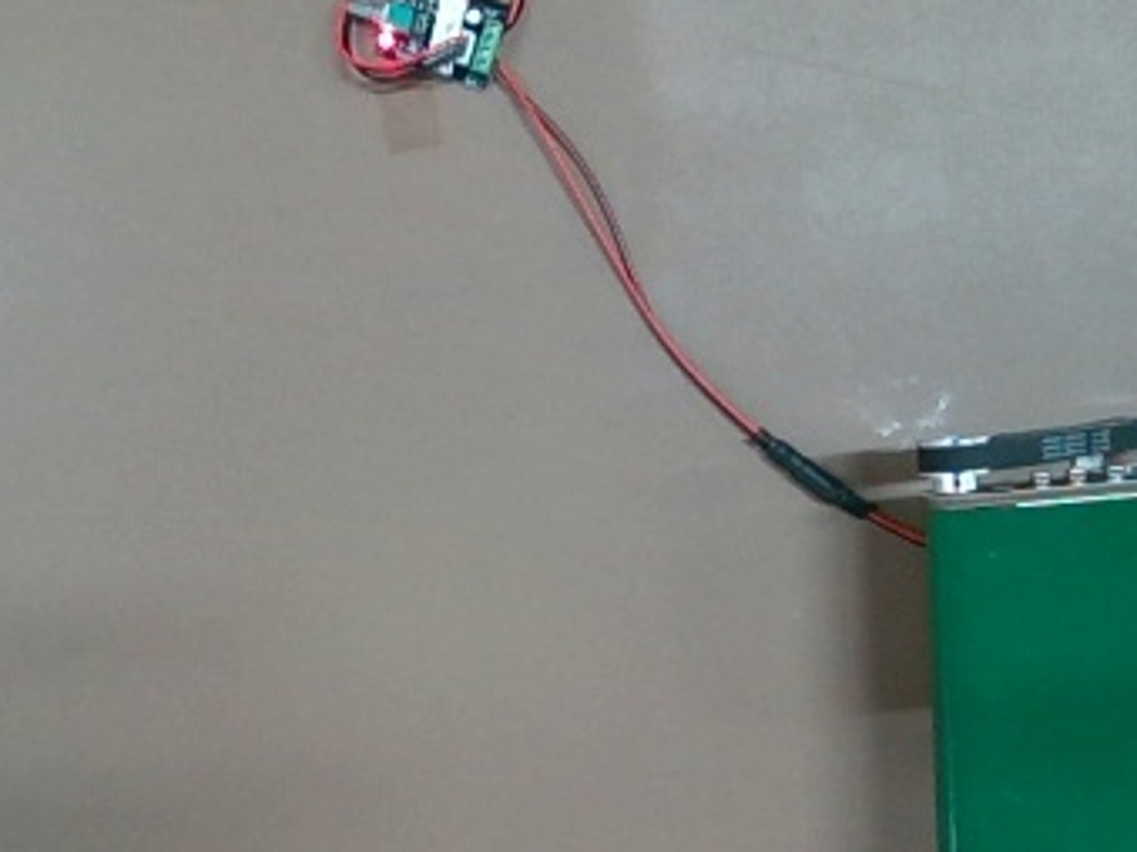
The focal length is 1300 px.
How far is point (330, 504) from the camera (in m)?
0.57
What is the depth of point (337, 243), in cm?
55.4
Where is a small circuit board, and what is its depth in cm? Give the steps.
Location: (430, 15)
Edge pixels: (383, 12), (498, 48)
Size in pixels = sqrt((498 - 383)**2 + (48 - 12)**2) = 121 px
Actual size ~ 5.0 cm
Depth = focal length * actual size / size in pixels = 1300 * 5.0 / 121 = 53.7 cm
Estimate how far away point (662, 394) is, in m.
0.56
